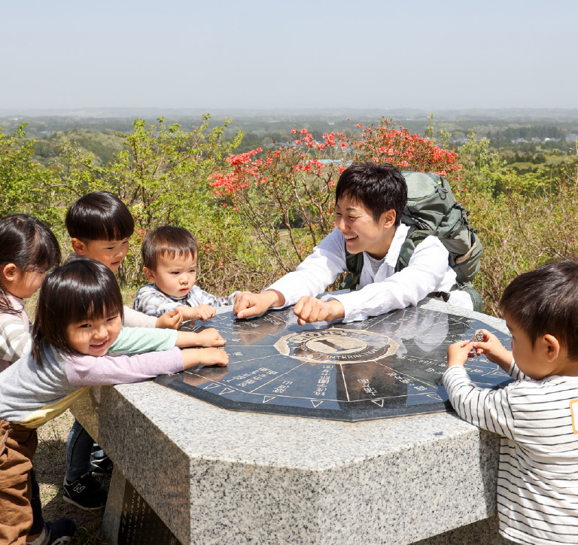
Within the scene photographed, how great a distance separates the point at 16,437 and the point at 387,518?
1.45 metres

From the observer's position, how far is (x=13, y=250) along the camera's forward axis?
2.63m

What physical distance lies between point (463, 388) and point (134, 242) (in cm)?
660

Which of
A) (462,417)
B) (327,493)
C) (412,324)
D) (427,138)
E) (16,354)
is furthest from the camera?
(427,138)

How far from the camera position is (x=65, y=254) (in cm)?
989

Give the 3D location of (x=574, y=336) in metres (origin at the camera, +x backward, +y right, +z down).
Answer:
(-1.85, 0.88, 0.20)

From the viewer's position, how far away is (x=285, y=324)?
3.22m

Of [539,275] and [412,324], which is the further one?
[412,324]

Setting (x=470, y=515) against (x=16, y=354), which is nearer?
(x=470, y=515)

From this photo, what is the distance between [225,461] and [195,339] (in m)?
0.95

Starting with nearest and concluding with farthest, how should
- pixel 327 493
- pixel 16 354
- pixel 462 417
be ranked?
pixel 327 493, pixel 462 417, pixel 16 354

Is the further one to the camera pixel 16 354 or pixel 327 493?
pixel 16 354

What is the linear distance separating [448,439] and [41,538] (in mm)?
1949

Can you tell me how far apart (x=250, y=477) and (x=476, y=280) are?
17.4 feet

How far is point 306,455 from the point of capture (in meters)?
1.79

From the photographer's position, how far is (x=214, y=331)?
273cm

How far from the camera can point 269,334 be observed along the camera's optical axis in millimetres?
3035

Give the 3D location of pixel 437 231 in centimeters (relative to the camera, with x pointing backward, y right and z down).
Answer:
(-369, 92, -25)

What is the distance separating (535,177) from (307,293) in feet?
51.2

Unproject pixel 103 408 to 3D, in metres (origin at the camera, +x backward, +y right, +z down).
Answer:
(-2.48, -0.77, 0.56)

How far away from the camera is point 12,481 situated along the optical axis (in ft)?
7.54

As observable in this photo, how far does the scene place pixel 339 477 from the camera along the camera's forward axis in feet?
5.70

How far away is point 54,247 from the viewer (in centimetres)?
278
